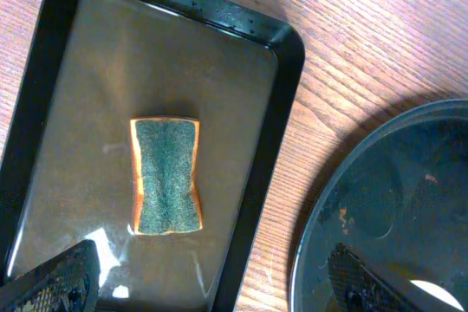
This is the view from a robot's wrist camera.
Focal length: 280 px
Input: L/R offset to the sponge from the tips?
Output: Left by 37 millimetres.
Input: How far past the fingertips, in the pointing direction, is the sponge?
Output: ~123 millimetres.
